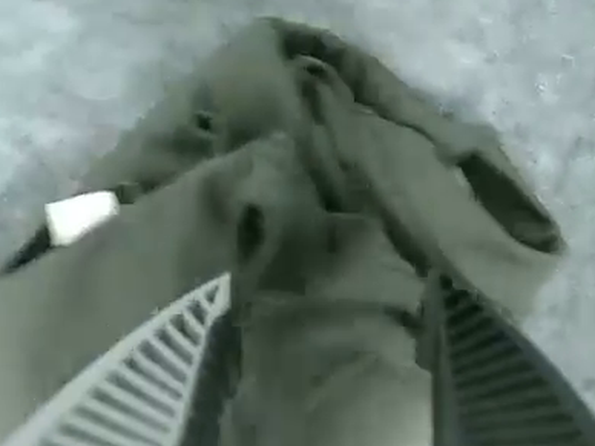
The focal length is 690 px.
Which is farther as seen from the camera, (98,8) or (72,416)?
(98,8)

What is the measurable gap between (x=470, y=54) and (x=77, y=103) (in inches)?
4.75

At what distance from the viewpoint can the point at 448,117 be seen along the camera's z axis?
8.12 inches

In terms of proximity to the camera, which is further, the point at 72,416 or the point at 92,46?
the point at 92,46

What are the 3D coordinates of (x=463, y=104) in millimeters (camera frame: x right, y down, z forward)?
(51, -36, 212)

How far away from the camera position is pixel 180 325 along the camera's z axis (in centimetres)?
11.4

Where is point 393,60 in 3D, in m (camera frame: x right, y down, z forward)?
(0.029, -0.050, 0.210)

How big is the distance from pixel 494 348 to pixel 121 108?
14.1 centimetres

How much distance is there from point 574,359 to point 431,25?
0.367 feet

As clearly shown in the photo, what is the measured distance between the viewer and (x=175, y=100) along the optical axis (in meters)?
0.20

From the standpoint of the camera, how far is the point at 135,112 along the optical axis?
208mm

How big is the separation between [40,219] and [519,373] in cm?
15.4

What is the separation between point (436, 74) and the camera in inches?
8.30

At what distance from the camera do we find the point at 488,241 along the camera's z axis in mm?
184

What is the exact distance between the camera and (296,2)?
0.21 m

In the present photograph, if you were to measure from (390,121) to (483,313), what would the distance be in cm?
8.6

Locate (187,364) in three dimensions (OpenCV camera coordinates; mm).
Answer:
(-16, 21, 104)

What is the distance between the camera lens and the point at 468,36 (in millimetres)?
211

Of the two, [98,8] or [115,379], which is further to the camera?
[98,8]

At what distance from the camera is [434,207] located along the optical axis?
184 millimetres

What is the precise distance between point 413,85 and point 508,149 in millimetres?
36
